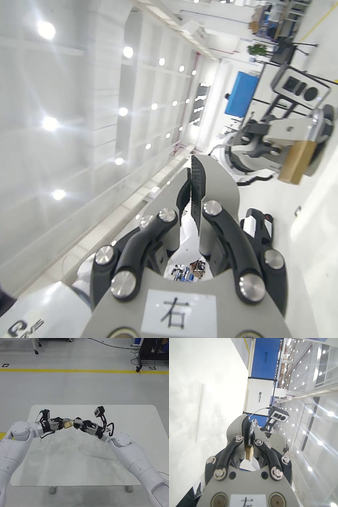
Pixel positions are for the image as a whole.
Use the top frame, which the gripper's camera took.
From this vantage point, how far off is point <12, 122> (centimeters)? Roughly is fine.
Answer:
Approx. 309 cm.
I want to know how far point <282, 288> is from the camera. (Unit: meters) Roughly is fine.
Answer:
Approx. 0.06 m.
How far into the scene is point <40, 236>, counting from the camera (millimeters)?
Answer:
Approx. 4372 mm.
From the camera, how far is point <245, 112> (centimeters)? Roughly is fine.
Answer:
Approx. 178 cm.
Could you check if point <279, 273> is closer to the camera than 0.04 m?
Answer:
Nope.
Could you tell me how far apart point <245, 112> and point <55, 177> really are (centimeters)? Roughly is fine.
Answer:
Approx. 429 cm.
